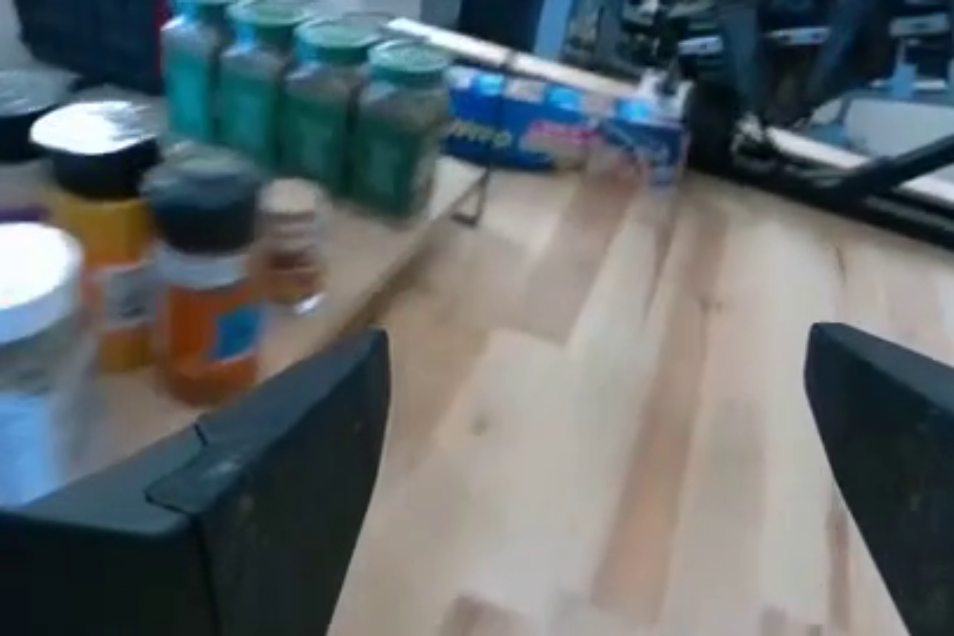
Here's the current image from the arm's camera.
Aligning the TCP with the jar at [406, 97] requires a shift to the left.
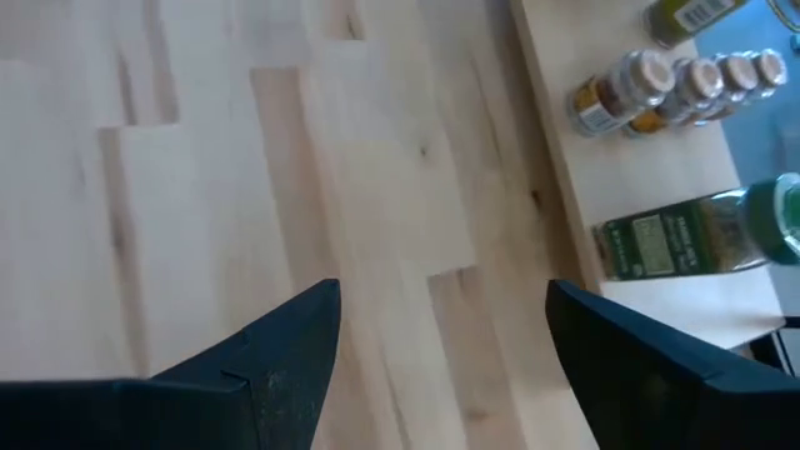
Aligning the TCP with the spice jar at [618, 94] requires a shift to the right.
